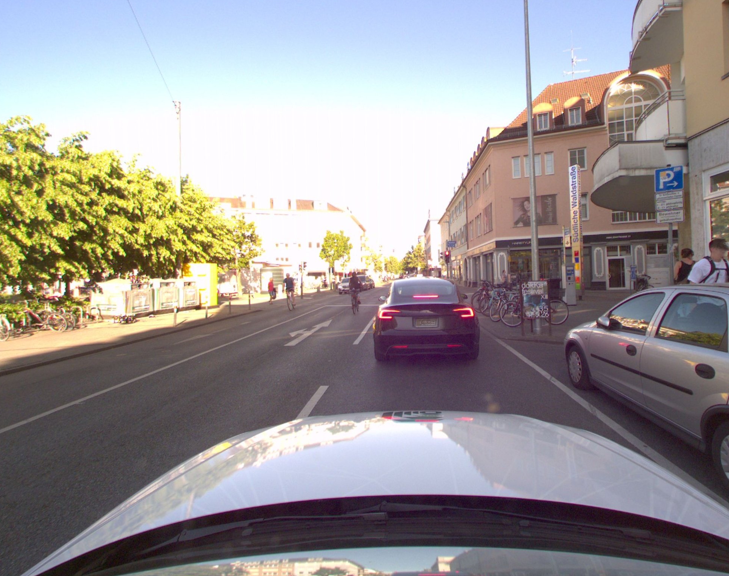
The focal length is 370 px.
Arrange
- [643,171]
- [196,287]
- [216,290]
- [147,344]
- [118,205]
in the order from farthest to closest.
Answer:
[216,290]
[196,287]
[118,205]
[147,344]
[643,171]

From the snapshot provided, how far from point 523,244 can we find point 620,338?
23.9m

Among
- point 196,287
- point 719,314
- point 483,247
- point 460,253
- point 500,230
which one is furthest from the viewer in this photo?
point 460,253

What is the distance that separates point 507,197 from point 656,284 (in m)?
24.7

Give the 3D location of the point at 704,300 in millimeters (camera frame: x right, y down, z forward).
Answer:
(2686, 99, 2592)

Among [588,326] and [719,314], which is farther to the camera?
[588,326]

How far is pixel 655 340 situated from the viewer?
296cm

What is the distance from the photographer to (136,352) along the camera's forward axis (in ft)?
31.0

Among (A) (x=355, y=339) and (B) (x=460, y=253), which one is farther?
(B) (x=460, y=253)

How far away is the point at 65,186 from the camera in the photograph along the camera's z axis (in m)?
14.1

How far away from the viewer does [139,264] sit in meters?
18.1

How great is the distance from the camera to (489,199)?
2779cm

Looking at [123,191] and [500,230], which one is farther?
[500,230]

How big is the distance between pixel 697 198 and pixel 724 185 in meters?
0.55

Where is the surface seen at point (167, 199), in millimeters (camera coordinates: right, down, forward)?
(-9381, -4285, 18872)

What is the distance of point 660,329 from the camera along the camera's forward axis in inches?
117

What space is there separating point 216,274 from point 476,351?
1828cm

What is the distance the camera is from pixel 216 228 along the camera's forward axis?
74.5ft

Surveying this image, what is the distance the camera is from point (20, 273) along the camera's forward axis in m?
12.6

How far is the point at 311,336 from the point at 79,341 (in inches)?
262

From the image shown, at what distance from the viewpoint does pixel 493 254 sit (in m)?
29.0

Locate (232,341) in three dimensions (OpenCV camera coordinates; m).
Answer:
(-3.20, 1.30, 9.62)

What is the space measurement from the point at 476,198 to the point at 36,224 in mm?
29715
